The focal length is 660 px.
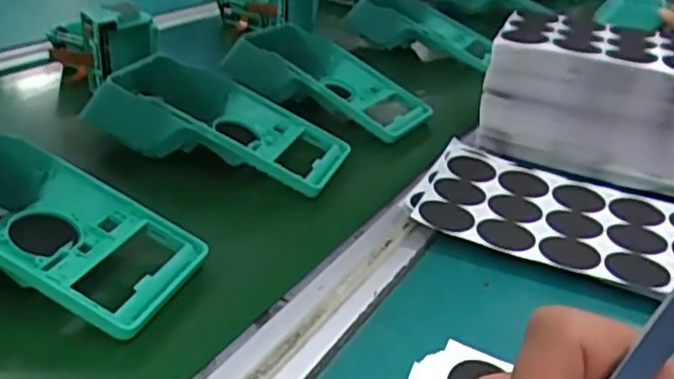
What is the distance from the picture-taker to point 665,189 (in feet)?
1.567

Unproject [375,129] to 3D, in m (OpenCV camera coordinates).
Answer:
(0.031, -0.049, 0.541)

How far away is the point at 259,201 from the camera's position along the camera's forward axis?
44.5 cm

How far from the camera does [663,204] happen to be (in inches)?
17.86

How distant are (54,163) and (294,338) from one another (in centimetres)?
17.7

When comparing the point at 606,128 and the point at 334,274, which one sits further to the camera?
the point at 606,128

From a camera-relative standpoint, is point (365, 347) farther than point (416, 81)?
No

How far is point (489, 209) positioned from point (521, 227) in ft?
0.079

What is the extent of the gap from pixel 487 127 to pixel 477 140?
0.088 ft

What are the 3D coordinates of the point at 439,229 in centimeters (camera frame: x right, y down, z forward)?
(6.1, 2.4, 39.4)

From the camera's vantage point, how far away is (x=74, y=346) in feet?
1.013

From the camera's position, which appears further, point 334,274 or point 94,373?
point 334,274

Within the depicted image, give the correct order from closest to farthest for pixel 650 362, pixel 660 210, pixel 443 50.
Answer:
pixel 650 362, pixel 660 210, pixel 443 50

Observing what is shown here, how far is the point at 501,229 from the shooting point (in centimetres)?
41.3

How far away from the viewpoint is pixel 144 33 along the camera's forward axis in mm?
562

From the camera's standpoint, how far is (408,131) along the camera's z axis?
57.4 cm

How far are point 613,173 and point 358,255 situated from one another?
8.73 inches

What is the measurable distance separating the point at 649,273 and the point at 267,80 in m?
0.346

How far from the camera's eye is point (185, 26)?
0.834 m

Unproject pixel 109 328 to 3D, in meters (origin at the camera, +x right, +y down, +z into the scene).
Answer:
(-0.106, 0.065, 0.308)

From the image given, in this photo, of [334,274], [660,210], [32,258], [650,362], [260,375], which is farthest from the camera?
[660,210]

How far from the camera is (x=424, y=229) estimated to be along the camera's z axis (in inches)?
15.92

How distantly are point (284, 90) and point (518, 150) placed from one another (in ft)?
0.681
